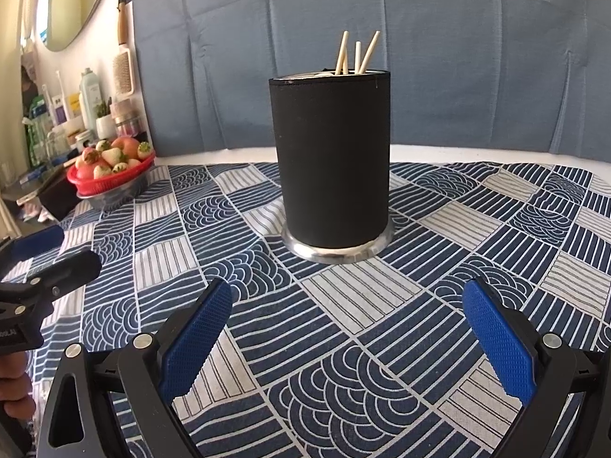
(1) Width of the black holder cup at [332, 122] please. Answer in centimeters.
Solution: approximately 9.6 cm
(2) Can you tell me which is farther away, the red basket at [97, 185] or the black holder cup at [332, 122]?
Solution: the red basket
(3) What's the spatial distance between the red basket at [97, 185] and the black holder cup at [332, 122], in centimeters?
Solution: approximately 38.2 cm
